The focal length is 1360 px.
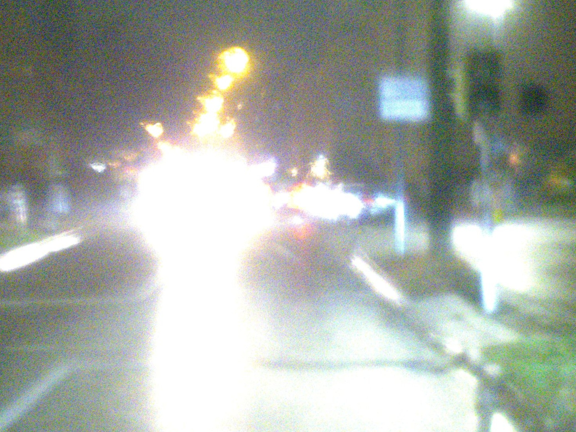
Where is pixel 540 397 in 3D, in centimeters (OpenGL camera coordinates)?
(168, -120, -908)

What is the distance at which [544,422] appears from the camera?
8.53 m

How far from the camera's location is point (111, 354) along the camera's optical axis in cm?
1196

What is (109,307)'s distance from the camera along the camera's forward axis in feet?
54.0

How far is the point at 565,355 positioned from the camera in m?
10.7

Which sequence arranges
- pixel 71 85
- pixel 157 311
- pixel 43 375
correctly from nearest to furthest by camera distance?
pixel 43 375 < pixel 157 311 < pixel 71 85

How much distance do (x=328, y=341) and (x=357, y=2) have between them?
1314cm

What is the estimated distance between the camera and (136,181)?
7073cm

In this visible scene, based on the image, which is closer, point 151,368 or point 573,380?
point 573,380

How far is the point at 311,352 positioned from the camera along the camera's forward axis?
41.8 feet

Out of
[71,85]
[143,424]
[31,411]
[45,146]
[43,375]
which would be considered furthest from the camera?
[71,85]

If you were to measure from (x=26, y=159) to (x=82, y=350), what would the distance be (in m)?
25.7

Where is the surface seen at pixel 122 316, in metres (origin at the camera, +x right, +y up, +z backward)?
(-1.84, -1.12, -15.17)

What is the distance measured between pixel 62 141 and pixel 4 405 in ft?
94.2

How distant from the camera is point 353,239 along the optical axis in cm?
2531

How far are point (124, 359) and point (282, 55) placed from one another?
559 inches

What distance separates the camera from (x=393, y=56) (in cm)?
2510

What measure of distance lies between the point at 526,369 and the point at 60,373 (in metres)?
3.67

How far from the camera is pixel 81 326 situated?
14485 millimetres

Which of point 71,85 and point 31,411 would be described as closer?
point 31,411

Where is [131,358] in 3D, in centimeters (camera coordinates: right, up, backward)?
(-137, -124, -1189)

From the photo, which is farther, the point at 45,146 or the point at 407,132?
the point at 45,146

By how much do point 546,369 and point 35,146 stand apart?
29.0 meters
